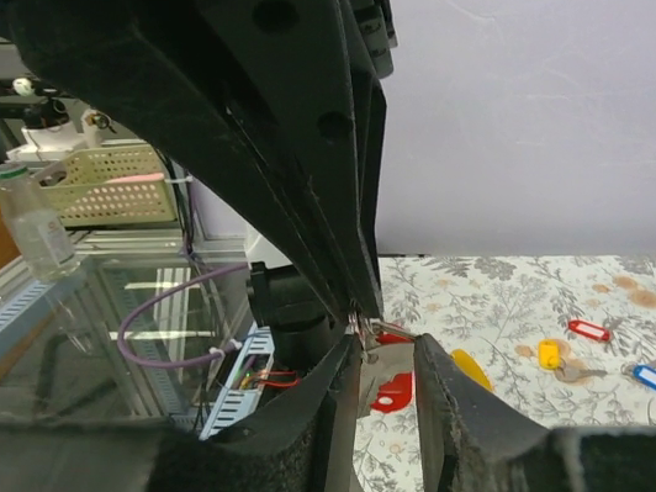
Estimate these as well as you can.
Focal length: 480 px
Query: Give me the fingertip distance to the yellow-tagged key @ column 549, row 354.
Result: 42.3 cm
